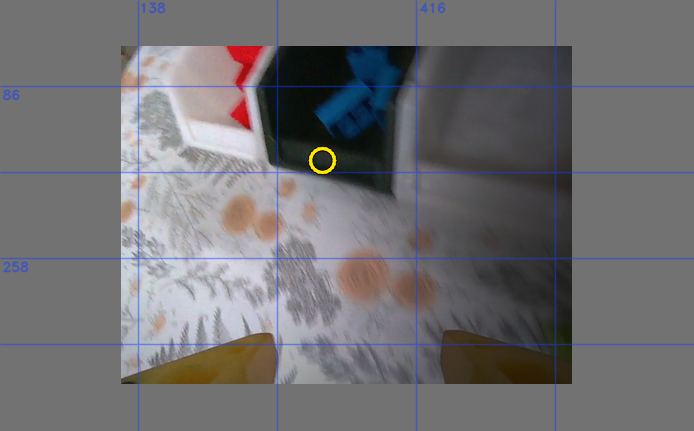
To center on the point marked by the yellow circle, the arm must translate left.
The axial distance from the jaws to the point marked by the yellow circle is 180 millimeters.
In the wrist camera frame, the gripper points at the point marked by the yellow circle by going up.
